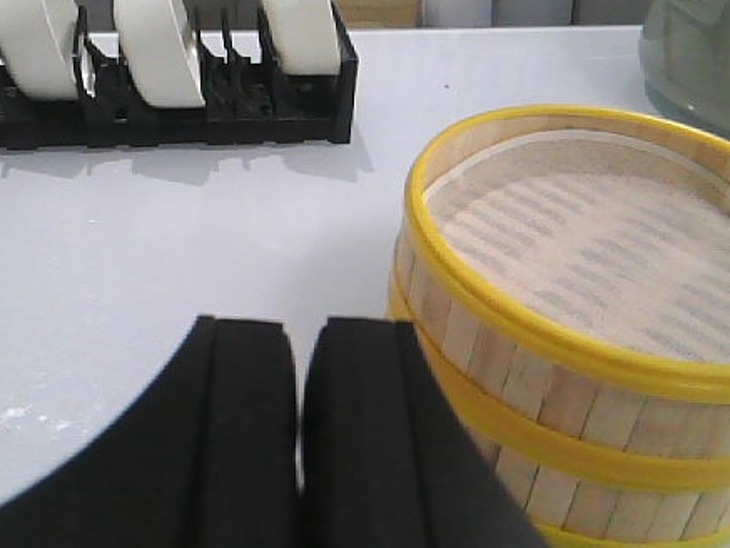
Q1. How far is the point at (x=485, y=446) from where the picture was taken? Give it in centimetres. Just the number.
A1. 40.1

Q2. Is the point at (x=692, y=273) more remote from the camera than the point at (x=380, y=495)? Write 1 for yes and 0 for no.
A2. 1

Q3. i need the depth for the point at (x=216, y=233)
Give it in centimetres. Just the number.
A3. 57.8

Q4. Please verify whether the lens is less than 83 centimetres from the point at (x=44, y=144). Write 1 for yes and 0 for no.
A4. 1

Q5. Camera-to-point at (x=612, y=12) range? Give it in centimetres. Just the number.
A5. 109.3

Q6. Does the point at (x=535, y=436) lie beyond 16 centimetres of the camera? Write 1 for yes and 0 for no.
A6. 1

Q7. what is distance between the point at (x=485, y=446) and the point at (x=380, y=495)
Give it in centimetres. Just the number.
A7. 33.0

